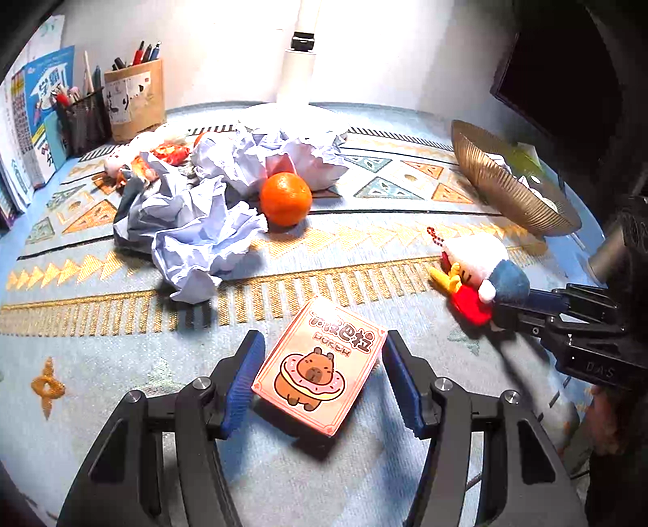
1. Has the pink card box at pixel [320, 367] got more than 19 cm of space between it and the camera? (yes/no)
No.
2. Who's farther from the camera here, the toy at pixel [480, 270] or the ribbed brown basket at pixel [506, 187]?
The ribbed brown basket.
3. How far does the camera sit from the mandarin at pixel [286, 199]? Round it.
~16 cm.
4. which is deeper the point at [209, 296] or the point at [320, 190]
The point at [320, 190].
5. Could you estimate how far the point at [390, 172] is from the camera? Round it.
~28 cm.
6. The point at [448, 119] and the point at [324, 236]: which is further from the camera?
The point at [448, 119].
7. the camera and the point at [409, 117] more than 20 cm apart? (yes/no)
Yes.
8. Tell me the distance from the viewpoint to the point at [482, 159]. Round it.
~23 cm.
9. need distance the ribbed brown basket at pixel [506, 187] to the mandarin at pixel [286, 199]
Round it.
~25 cm.
